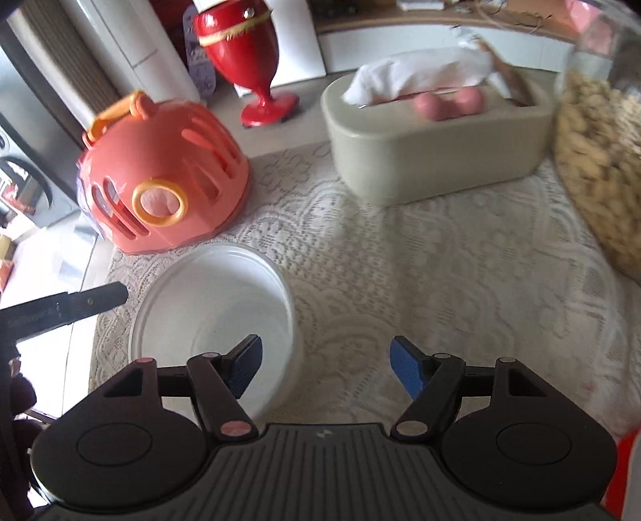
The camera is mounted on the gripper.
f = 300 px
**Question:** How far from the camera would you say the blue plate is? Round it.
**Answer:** I don't see any blue plate in this image.

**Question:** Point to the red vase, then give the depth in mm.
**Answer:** (244, 52), 768mm

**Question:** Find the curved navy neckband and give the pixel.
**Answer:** I don't see the curved navy neckband anywhere in the frame.

